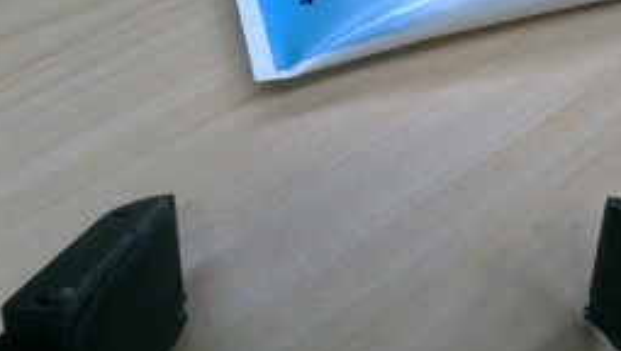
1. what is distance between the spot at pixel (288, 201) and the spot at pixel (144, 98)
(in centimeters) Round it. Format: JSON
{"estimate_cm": 4}
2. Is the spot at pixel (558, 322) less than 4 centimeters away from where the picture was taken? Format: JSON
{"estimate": false}
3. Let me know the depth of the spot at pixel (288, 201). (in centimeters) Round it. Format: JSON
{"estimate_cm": 12}
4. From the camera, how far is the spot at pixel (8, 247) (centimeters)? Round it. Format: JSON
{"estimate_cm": 11}
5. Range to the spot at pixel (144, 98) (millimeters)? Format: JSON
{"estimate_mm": 131}
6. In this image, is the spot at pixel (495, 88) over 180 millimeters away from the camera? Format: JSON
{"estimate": false}
